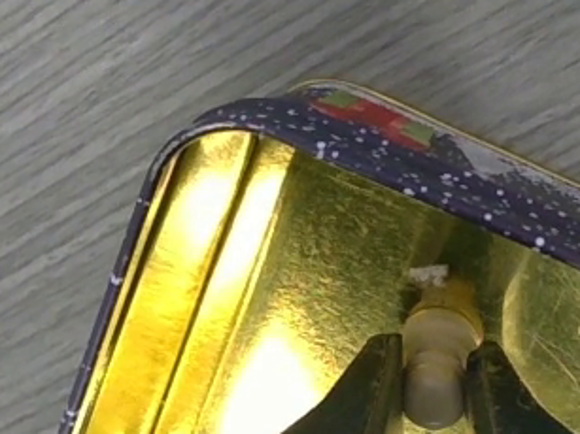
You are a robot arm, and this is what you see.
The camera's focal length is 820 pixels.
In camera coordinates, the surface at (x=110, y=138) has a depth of 0.17 m.
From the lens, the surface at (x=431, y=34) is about 0.15 m away.
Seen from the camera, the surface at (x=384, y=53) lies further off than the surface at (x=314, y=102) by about 0.03 m.
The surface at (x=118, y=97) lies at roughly 0.17 m from the camera.
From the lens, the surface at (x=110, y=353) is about 0.12 m away.
